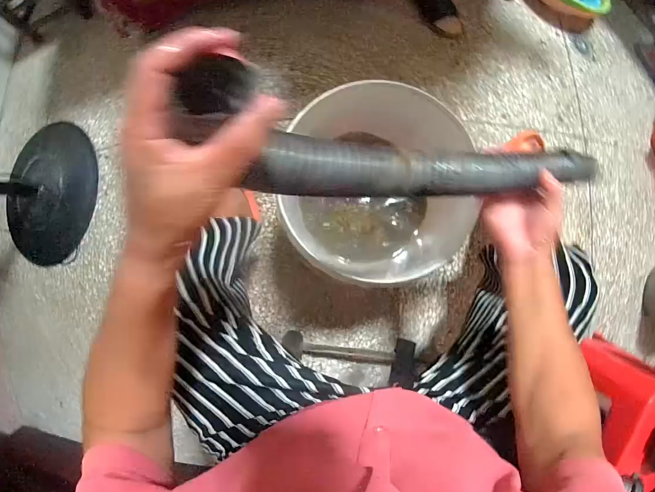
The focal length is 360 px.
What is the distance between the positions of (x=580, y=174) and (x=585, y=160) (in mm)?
27

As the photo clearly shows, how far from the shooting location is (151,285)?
0.199 metres

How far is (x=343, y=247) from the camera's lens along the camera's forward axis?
27.93 inches

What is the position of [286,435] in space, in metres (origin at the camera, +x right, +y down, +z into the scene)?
(-0.039, 0.161, 0.280)

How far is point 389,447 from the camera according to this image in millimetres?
260

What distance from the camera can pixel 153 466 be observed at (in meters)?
0.214

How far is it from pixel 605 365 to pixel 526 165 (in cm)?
50.1

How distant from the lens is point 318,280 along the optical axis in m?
0.827

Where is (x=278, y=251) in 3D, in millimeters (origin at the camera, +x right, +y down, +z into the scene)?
(-113, 13, 831)

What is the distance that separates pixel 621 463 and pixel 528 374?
36.6 centimetres

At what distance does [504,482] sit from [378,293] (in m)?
0.632

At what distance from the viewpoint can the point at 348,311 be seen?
0.827m

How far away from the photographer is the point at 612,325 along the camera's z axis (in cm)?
83.1

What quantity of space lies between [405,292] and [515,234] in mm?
498

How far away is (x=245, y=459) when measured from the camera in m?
0.249

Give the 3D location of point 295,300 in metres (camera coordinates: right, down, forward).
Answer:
(-0.075, 0.123, 0.827)

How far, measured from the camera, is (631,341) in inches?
32.53
